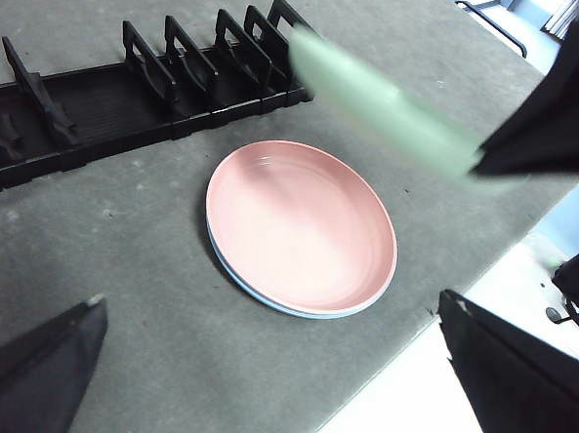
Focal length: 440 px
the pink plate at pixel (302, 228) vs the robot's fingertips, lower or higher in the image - Higher.
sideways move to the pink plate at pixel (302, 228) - 2.9 centimetres right.
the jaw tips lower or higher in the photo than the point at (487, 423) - Higher.
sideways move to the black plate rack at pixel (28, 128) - 24.2 centimetres left.
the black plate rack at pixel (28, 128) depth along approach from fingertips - 33.0 centimetres.
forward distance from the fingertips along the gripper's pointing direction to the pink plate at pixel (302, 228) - 32.0 centimetres.
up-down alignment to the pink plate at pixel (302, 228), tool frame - 12.1 centimetres down.
